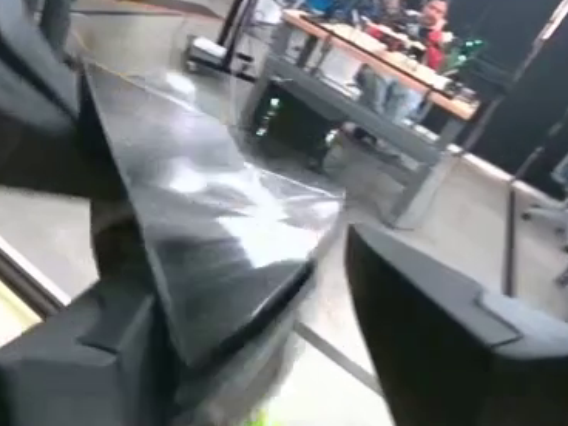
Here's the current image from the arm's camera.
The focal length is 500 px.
Q: The handed-over plate located at (212, 212): nearer than 0.04 m to the end effector's fingertips? Return JSON.
A: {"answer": true}
